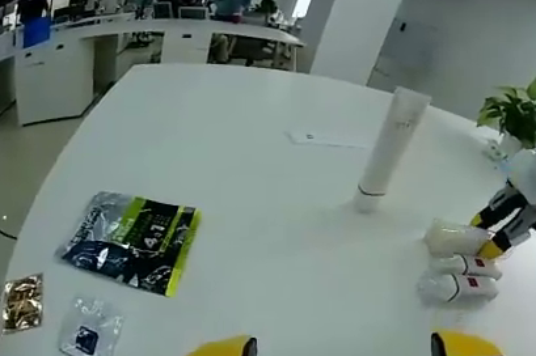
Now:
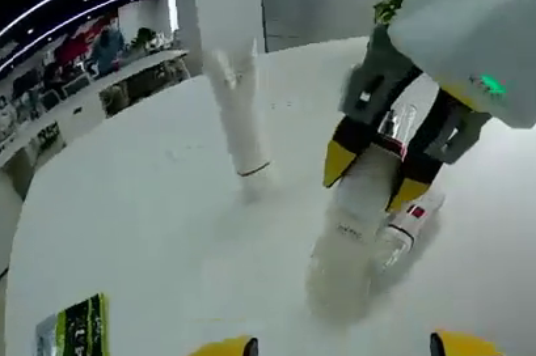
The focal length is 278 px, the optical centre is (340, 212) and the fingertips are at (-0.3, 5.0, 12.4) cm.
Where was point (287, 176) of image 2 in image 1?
[389, 210]
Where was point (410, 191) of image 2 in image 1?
[490, 251]
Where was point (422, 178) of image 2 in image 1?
[500, 246]
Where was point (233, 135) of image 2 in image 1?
[378, 161]
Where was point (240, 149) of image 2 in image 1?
[374, 173]
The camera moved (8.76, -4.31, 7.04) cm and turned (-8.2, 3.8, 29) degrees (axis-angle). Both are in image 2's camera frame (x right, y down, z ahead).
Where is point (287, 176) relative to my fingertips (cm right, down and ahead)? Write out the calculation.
In image 1: (389, 210)
Lens distortion: small
Without the rotation = (389, 210) rotated by (8.2, -3.8, -29) degrees = (355, 153)
Shift in x = 355 - 287 = 68 px
Pixels from centre = 355 - 340 = 15 px
Depth = (focal length * move right - pixels from centre * move ahead) / shift = (278 * 8.76 - 15 * 7.04) / 68 = (2435.28 - 105.6) / 68 = 2329.68 / 68 = 34.3 cm
Right of the camera ~ -6.6 cm
Down from the camera ~ -4.6 cm
From the fingertips = (right, down, depth) - fingertips = (-6.6, -4.6, 34.3) - (-0.3, 5.0, 12.4) = (-6.3, -9.6, 21.9) cm
Is that point where the fingertips would close? no
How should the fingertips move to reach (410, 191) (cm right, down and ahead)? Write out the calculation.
In image 1: (490, 251)
Lens distortion: too large to triangulate
Depth by eye ~ 22.3 cm
Right of the camera ~ 5.8 cm
Down from the camera ~ -1.7 cm
From the fingertips = (right, down, depth) - fingertips = (5.8, -1.7, 22.3) - (-0.3, 5.0, 12.4) = (6.1, -6.7, 9.9) cm
Is that point where the fingertips would close? no
